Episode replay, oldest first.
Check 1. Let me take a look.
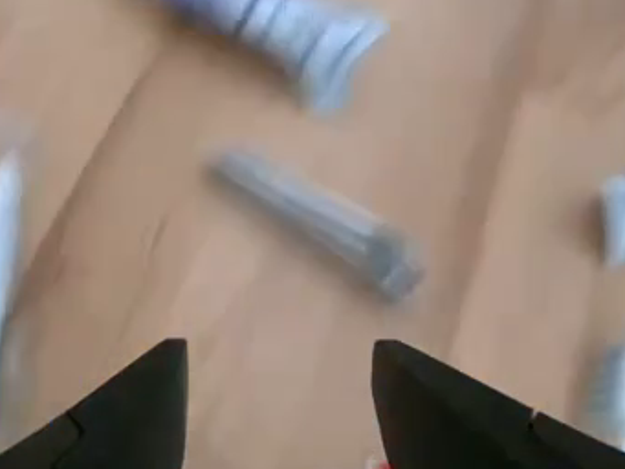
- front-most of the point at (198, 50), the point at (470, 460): the point at (470, 460)
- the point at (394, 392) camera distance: 4 in
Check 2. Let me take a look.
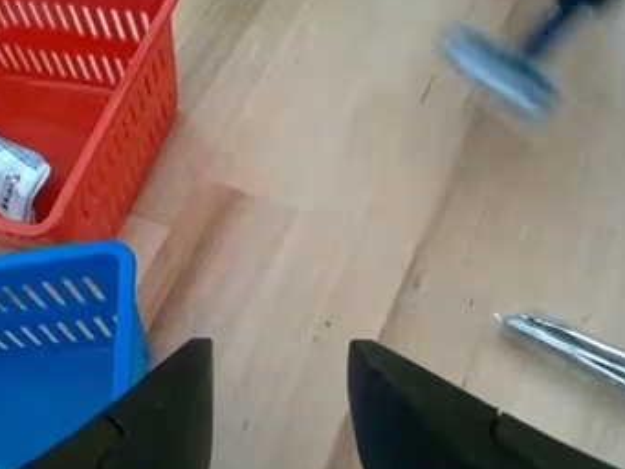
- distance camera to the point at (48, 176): 9 in
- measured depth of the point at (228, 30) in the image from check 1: 8 in
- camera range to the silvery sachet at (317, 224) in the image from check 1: 8 in
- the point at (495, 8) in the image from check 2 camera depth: 11 in
